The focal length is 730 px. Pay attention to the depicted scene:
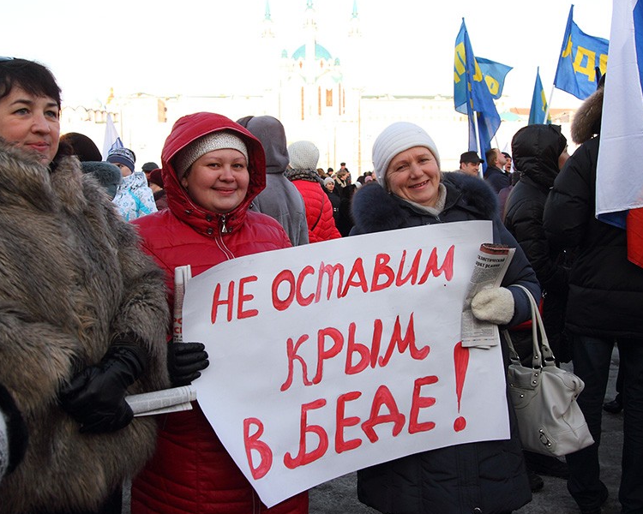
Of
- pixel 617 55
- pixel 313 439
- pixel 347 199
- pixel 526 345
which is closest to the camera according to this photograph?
pixel 313 439

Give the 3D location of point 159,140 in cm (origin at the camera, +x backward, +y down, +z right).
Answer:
(-7714, -1213, -1688)

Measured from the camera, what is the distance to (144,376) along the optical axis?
1.95 m

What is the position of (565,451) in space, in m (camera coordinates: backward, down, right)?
(-2.44, 0.65, 0.82)

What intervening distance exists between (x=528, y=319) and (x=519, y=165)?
6.59 feet

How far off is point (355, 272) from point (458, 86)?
21.6ft

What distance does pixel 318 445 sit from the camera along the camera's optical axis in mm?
2250

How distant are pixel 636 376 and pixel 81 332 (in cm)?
278

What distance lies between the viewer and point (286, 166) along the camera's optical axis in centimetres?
482

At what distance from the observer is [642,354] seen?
350 centimetres

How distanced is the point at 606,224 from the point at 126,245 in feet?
7.96

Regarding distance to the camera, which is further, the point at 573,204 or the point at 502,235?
the point at 573,204

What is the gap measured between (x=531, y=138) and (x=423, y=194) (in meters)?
1.98

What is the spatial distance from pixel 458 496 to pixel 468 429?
0.21 meters

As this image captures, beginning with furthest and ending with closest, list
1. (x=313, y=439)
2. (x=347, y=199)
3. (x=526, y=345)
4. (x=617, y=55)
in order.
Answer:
(x=347, y=199) → (x=526, y=345) → (x=617, y=55) → (x=313, y=439)

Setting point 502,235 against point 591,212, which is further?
point 591,212

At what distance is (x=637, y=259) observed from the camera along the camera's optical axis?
133 inches

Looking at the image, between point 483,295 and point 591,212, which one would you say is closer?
point 483,295

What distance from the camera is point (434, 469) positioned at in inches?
92.8

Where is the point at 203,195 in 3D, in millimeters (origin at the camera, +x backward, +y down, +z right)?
(-2194, -182, -351)

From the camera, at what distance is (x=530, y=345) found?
415 cm

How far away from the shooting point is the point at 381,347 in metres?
2.34

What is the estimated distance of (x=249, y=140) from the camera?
2.30m
